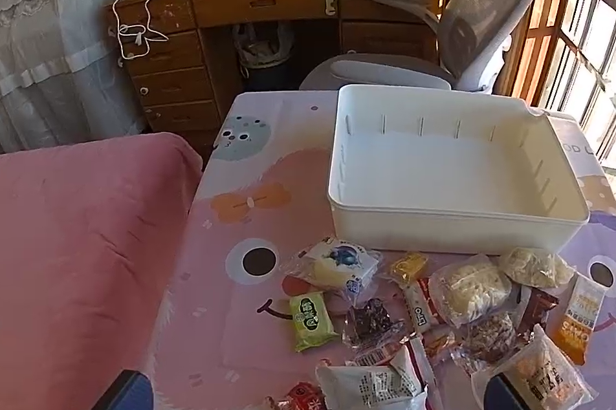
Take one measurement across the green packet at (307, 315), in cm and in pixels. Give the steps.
Physical size ≈ 5.9 cm
Edge pixels: (301, 294), (317, 346)
Size in the image = √((317 - 301)² + (346 - 294)²) = 54 px
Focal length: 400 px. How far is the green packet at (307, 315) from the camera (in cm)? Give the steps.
Distance = focal length × physical size / size in the image = 400 × 5.9 / 54 = 43.7 cm
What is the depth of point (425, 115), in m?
0.564
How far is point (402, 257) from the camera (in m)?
0.453
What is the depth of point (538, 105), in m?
0.965
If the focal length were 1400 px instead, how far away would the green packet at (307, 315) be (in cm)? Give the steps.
Distance = focal length × physical size / size in the image = 1400 × 5.9 / 54 = 153.0 cm
